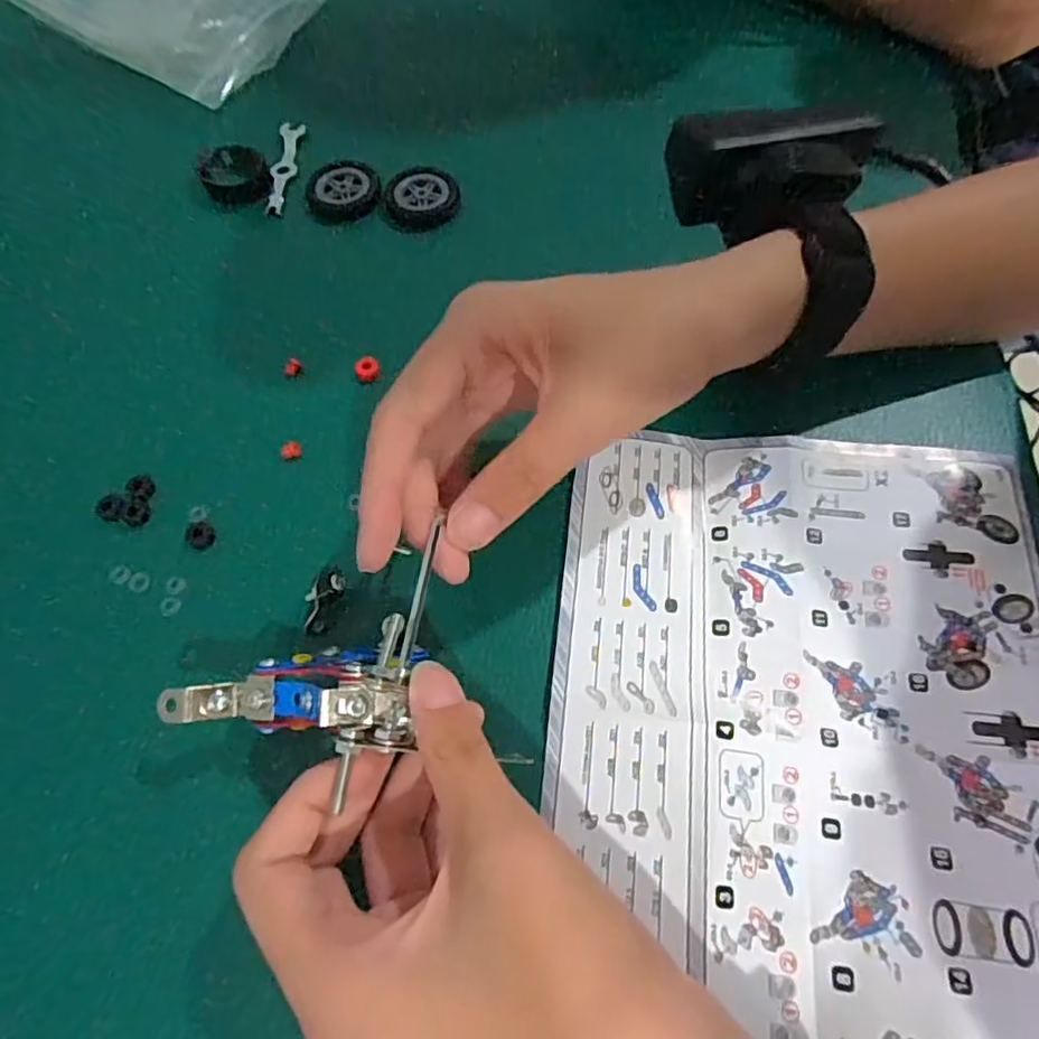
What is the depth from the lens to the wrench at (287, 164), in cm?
34.8
